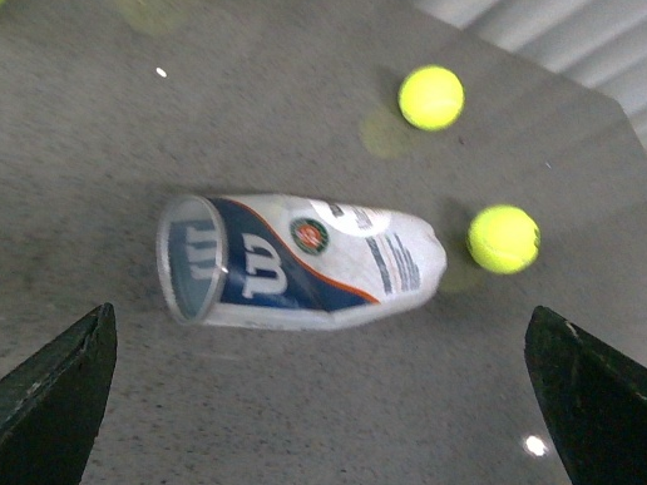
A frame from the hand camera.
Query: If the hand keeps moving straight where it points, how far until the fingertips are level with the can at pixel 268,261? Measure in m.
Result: approx. 0.153m
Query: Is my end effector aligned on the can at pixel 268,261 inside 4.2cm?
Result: no
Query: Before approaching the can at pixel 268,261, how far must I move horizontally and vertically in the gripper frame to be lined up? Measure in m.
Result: 0.009m to the left, 0.089m down
